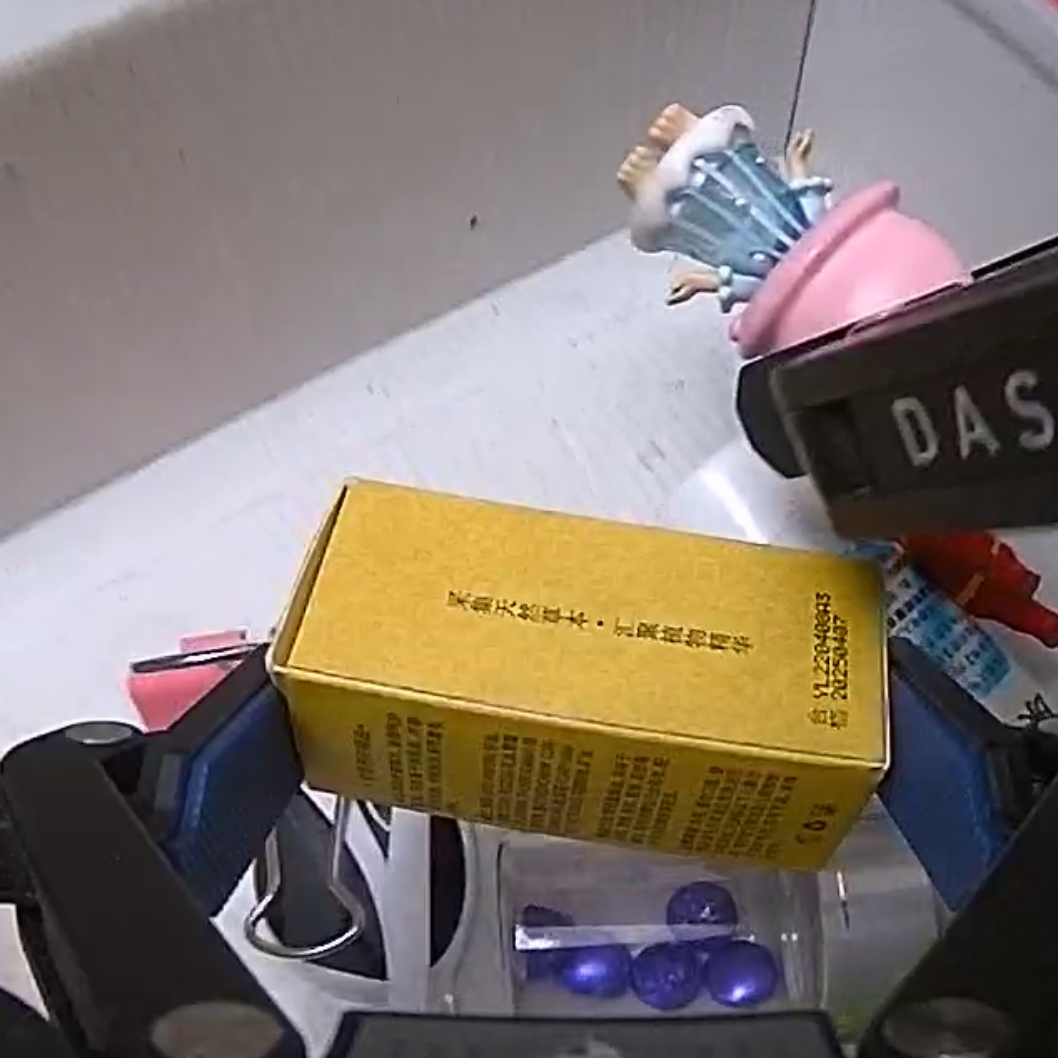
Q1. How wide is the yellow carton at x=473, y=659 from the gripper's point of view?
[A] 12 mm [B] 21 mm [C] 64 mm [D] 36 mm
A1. D

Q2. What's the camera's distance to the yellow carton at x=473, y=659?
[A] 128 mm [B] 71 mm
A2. A

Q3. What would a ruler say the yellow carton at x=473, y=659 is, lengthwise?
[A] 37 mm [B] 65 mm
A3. B

